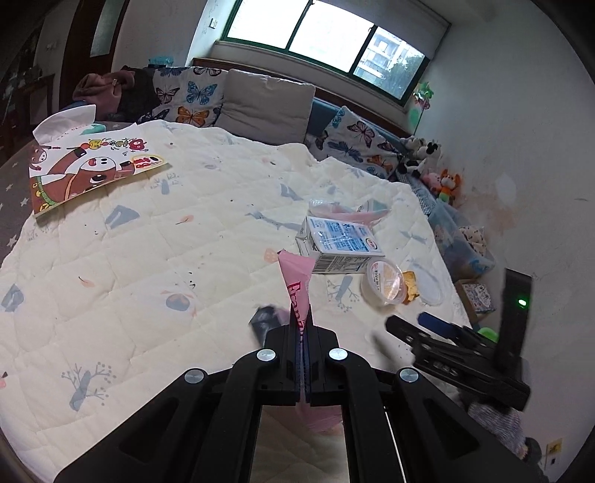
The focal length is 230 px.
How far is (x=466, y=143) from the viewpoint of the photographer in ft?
3.76

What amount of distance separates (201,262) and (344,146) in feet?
4.69

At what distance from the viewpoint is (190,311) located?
19.6 cm

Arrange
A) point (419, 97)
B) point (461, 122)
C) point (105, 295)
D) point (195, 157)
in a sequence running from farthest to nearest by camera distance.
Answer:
point (419, 97) → point (461, 122) → point (195, 157) → point (105, 295)

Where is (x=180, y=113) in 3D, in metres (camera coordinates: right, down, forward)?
(-0.727, -0.878, 1.110)

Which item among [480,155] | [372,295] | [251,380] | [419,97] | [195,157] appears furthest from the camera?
[419,97]

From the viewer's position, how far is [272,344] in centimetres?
9.2

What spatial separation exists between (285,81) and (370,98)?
3.591ft

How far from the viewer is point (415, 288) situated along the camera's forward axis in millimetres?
322

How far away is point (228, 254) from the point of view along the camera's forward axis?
0.26m

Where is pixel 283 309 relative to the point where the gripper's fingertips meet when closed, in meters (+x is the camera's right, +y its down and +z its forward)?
(-0.013, 0.025, 0.106)

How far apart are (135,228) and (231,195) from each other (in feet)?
0.50

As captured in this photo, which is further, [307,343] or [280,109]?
[280,109]

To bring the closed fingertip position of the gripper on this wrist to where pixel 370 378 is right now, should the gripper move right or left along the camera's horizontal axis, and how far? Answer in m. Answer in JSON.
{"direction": "right", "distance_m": 0.025}

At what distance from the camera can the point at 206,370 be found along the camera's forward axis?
167 millimetres

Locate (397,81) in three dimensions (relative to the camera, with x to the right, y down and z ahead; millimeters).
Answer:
(1077, -1837, 1757)

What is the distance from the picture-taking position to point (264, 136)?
130.8cm

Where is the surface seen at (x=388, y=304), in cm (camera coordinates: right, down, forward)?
(12.7, 7.1, 29.5)

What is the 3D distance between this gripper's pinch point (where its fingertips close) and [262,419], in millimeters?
111

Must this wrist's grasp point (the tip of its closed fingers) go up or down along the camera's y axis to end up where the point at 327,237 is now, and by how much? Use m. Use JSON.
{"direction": "up", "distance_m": 0.054}

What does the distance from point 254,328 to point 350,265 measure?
148 millimetres

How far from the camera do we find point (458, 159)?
4.003 ft

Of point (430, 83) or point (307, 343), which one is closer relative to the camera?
point (307, 343)

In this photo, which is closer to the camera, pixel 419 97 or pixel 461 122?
pixel 461 122

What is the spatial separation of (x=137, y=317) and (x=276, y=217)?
0.23 meters

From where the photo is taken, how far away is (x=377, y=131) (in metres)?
1.41

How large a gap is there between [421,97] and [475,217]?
1056 mm
